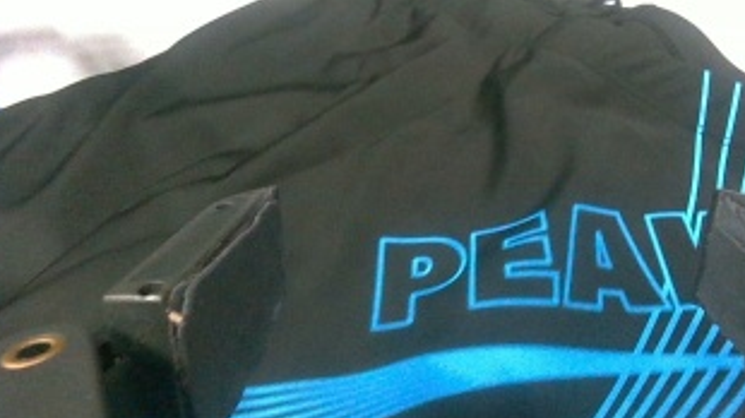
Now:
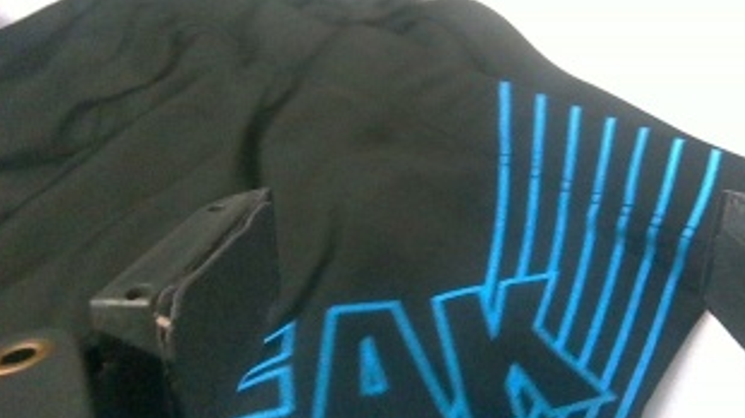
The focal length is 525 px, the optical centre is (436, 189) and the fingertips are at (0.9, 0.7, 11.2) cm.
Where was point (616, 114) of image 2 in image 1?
out of view
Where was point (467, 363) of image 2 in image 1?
[673, 262]
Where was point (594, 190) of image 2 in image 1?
out of view
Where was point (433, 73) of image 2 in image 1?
[639, 60]
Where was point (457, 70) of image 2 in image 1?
[663, 59]
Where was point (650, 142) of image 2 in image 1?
out of view
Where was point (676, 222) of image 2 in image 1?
out of view
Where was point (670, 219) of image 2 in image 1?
out of view
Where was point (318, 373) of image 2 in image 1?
[569, 244]
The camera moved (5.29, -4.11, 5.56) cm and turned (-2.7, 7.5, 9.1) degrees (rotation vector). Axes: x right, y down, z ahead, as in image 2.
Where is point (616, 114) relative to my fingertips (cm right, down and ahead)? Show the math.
Match in image 1: out of view, so can't triangulate
Estimated depth ≈ 17.2 cm
Right of the camera = (x - centre x) * depth / focal length = (616 - 436) * 17.2 / 525 = 5.9 cm
Down from the camera = (y - centre y) * depth / focal length = (114 - 189) * 17.2 / 525 = -2.5 cm
Offset = (right, down, depth) - fingertips = (5.9, -2.5, 17.2) - (0.9, 0.7, 11.2) = (5.0, -3.2, 6.0) cm
Between the fingers? no
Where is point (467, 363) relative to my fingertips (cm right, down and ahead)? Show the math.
Match in image 1: (673, 262)
Lens distortion: small
Without the rotation = (673, 262) rotated by (2.7, -7.5, -9.1) degrees = (600, 203)
Shift in y = 203 - 363 = -160 px
Pixels from centre = 203 - 189 = 14 px
Depth = (focal length * move down - pixels from centre * move ahead) / shift = (525 * (-4.11) - 14 * 5.56) / (-160) = (-2157.75 - 77.84) / (-160) = -2235.59 / (-160) = 14.0 cm
Right of the camera = (x - centre x) * depth / focal length = (467 - 436) * 14.0 / 525 = 0.8 cm
Down from the camera = (y - centre y) * depth / focal length = (363 - 189) * 14.0 / 525 = 4.6 cm
Offset = (right, down, depth) - fingertips = (0.8, 4.6, 14.0) - (0.9, 0.7, 11.2) = (-0.1, 3.9, 2.8) cm
Between the fingers? no
